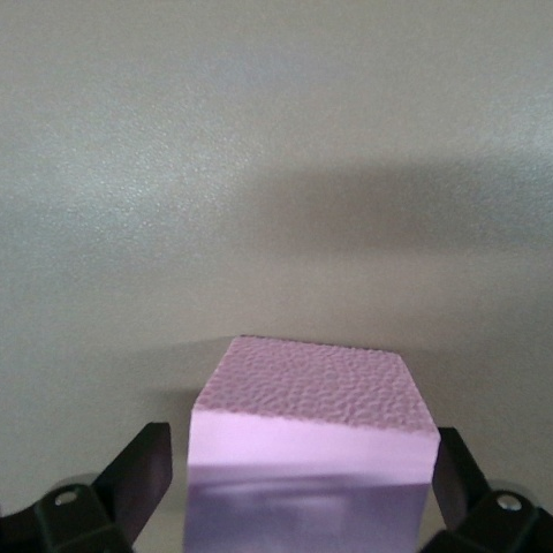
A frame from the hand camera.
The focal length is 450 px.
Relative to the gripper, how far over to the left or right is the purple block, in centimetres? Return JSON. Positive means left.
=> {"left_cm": -0.7}
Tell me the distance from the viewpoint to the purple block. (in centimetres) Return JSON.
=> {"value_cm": 10.6}
